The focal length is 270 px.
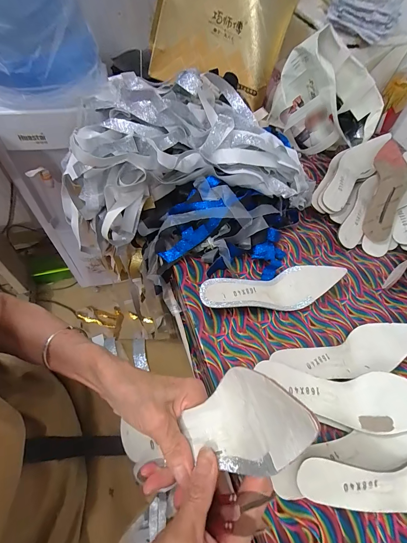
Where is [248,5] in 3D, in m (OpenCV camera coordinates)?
(0.119, -0.711, 0.720)

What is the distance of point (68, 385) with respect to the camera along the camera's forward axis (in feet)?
1.428

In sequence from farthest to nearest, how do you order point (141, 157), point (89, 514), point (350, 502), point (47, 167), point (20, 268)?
point (20, 268)
point (47, 167)
point (141, 157)
point (89, 514)
point (350, 502)

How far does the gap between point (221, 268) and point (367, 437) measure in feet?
1.089

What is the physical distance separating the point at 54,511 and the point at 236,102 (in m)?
0.752

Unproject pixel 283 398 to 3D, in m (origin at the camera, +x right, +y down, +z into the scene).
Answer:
(0.049, 0.078, 0.166)

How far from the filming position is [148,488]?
242 millimetres

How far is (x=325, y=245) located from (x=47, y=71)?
2.234 ft

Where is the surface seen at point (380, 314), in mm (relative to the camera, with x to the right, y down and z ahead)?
(325, 80, 495)

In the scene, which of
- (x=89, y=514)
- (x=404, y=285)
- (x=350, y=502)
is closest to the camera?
(x=350, y=502)

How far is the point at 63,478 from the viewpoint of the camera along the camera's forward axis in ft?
1.129

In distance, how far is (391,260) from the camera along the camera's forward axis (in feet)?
1.889

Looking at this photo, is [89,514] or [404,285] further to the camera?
[404,285]

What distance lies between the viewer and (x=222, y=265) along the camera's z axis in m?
0.510

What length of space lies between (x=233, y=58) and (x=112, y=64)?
0.350 meters

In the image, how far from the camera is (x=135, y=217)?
1.816 ft

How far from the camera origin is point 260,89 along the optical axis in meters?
0.789

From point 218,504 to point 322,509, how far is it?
0.205m

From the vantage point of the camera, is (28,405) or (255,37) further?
(255,37)

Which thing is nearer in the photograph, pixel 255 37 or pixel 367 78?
pixel 367 78

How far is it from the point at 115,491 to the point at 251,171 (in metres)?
0.566

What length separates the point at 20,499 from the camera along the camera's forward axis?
0.299 metres

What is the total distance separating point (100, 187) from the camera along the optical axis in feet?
1.722
